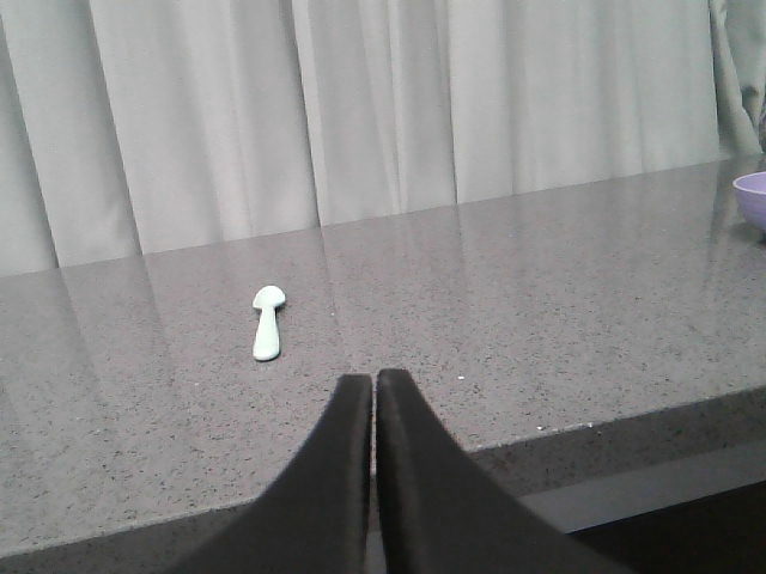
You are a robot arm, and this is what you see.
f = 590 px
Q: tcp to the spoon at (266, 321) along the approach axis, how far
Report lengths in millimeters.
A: Estimated 389 mm.
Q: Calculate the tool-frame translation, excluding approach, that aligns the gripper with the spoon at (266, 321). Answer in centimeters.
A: Shift 9.0 cm left and 17.9 cm down.
